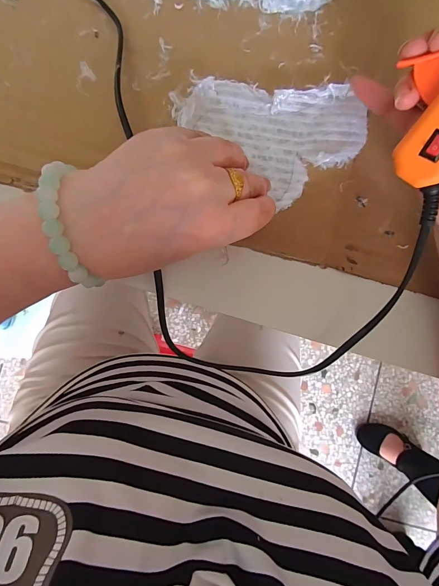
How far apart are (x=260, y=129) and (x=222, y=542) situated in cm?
26.1

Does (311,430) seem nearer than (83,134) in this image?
No

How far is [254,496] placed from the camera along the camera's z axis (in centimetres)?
19.3

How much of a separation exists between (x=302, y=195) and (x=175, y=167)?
0.377 feet

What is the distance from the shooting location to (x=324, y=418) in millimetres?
1038

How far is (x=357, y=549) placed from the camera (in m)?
0.183

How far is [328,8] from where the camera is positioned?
23.2 centimetres

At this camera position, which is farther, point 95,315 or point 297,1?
point 95,315

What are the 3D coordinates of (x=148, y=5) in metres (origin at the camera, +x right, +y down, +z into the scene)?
(-0.052, -0.213, 0.224)

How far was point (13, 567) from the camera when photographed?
0.428ft

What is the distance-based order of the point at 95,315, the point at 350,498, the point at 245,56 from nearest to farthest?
the point at 350,498, the point at 245,56, the point at 95,315

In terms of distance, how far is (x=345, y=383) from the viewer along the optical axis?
104.5 centimetres

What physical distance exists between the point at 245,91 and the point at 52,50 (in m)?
0.141

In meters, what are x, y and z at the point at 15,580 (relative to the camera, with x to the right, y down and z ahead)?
(-0.078, 0.110, 0.127)

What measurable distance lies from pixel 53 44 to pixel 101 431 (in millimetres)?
263

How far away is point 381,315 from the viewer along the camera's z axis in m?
0.213

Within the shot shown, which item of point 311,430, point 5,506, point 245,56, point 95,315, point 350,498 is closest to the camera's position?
point 5,506

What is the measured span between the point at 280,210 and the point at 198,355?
31.1 centimetres

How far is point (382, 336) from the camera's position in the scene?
260 mm

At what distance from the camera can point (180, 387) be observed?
0.296 m

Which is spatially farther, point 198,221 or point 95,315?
point 95,315

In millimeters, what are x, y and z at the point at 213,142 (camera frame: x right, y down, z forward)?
(-3, -85, 173)

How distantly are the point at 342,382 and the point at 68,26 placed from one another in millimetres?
1082
